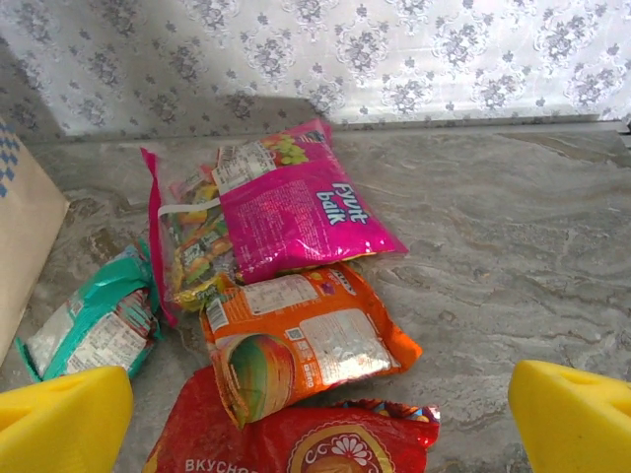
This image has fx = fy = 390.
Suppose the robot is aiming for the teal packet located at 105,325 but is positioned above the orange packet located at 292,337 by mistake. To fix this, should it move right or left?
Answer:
Left.
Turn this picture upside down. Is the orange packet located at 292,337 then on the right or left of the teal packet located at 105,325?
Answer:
Left.
